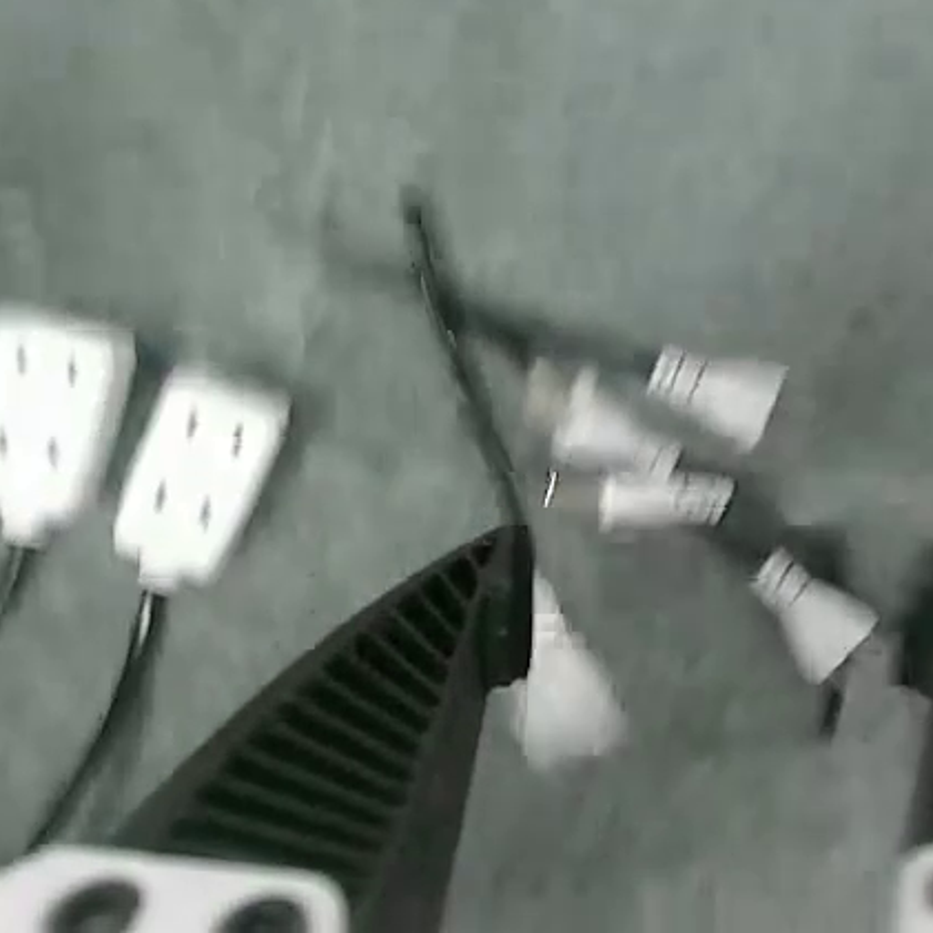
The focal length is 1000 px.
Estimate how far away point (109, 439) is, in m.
0.272
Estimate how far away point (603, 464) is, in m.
0.304
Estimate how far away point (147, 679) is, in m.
0.275
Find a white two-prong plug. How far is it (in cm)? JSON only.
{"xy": [566, 716], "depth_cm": 29.9}
